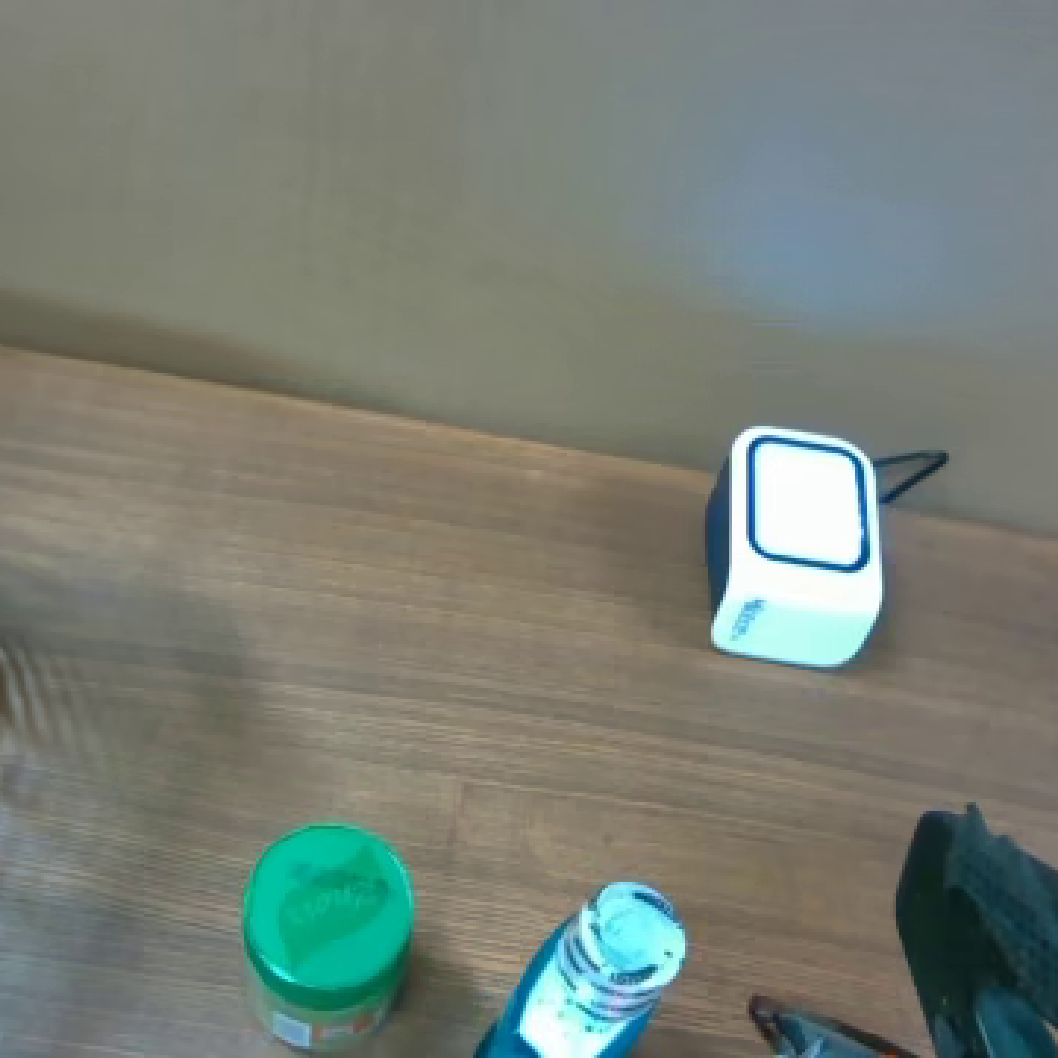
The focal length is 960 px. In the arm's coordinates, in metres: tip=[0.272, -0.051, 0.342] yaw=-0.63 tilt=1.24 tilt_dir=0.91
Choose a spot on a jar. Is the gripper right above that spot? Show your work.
Jar: pixel (324, 903)
Where the gripper would land: below the image
Offset right in the image ≈ -0.009 m
Offset up in the image ≈ 0.111 m
Image right, in the arm's axes = (cos(yaw), sin(yaw)) = (cos(-0.63), sin(-0.63)) = (0.808, -0.589)
Image up, in the arm's axes = (-sin(yaw), cos(yaw)) = (0.589, 0.808)
Move = offset right × image right + offset up × image up = -0.009 × (0.808, -0.589) + 0.111 × (0.589, 0.808) = (0.058, 0.095) m
Target = tip + move = (0.272, -0.051) + (0.058, 0.095) = (0.330, 0.044) m
Length of the move = √(0.058² + 0.095²) = 0.111 m
Lined up (within 0.02 m)? 0.111 ≥ 0.02, so no
